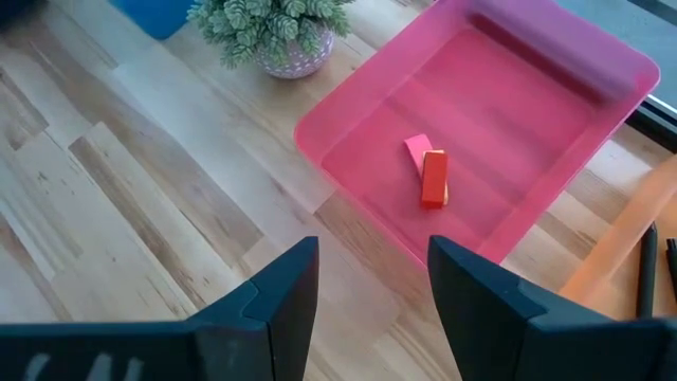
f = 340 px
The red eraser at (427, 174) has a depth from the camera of 30.6 centimetres.
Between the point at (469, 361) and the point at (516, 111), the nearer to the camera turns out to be the point at (469, 361).
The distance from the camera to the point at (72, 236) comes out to 33.4 centimetres.
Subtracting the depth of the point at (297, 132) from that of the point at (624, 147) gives 4.7 centimetres.
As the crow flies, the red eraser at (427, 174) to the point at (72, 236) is 34.8 centimetres.
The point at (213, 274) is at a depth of 31.3 centimetres.
